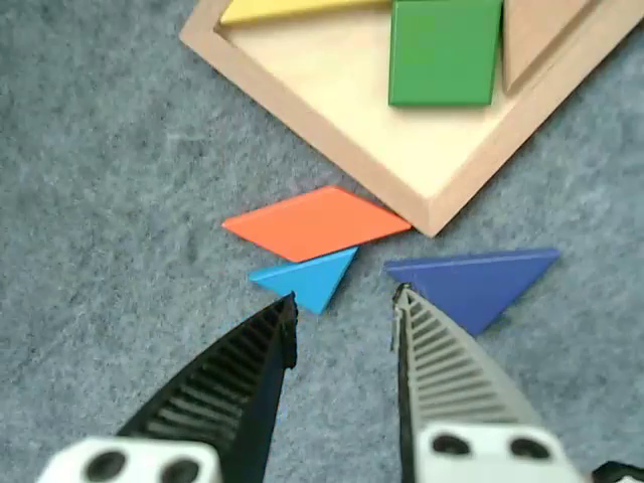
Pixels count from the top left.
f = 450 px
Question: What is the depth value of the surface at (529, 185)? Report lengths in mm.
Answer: 172 mm or so.

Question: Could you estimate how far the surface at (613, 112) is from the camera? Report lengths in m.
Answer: It's roughly 0.162 m from the lens.

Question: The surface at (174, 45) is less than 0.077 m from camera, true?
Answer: no

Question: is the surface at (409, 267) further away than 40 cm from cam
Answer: no

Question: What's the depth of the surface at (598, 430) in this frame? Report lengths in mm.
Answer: Maybe 196 mm.

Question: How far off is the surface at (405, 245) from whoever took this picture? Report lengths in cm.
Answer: Approximately 18.5 cm.

